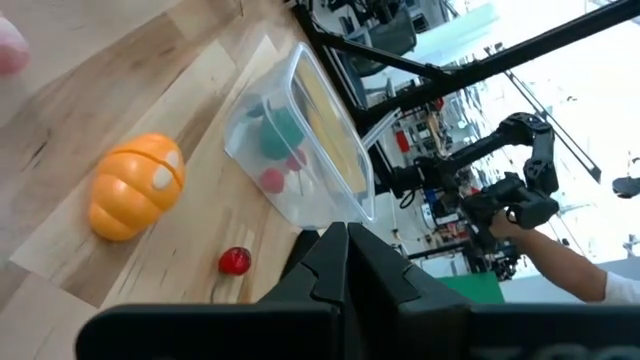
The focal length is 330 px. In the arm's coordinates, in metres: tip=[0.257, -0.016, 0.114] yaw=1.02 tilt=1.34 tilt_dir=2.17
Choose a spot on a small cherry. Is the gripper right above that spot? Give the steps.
Small cherry: pixel (234, 263)
Going straight down, the gripper lands at: (102, 312)
Error right in the image ≈ 0.066 m
Error up in the image ≈ 0.056 m
Image right, in the arm's axes = (cos(yaw), sin(yaw)) = (cos(1.02), sin(1.02)) = (0.523, 0.852)
Image up, in the arm's axes = (-sin(yaw), cos(yaw)) = (-0.852, 0.523)
Move = error right × image right + error up × image up = 0.066 × (0.523, 0.852) + 0.056 × (-0.852, 0.523) = (-0.013, 0.086) m
Target = tip + move = (0.257, -0.016) + (-0.013, 0.086) = (0.244, 0.070) m
Distance to move = √((-0.013)² + 0.086²) = 0.087 m
Lined up (within 0.02 m)? 0.087 ≥ 0.02, so no
